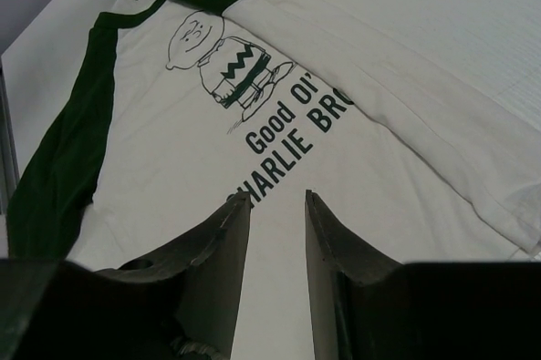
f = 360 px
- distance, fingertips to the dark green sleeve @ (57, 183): 44 centimeters.
